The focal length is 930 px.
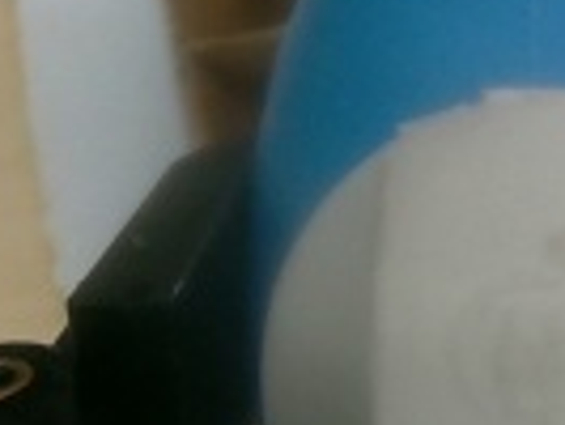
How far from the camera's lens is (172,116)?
463 mm

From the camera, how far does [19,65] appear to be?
49.4 centimetres

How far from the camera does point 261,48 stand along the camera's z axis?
0.953 ft

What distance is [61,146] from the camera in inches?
18.94

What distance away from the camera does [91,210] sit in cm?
47.6

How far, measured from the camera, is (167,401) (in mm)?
79

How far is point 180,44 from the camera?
279 millimetres
